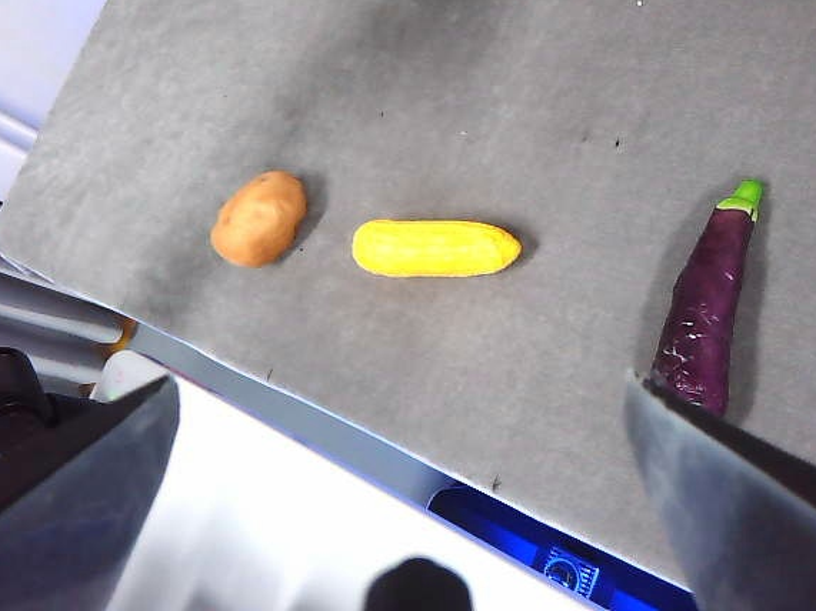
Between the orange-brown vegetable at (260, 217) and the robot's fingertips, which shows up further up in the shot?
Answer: The orange-brown vegetable at (260, 217).
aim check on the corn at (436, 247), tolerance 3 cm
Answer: Nope.
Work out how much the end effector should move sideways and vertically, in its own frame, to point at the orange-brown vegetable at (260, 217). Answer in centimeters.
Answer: 12.5 cm left, 8.5 cm down.
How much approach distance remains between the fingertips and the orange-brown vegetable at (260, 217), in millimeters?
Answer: 415 mm.
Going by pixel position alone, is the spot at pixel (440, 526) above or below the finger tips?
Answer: Below.
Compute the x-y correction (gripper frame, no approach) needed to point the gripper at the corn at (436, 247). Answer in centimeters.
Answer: 1.9 cm right, 8.1 cm down.
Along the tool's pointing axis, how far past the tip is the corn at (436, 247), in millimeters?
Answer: 328 mm.
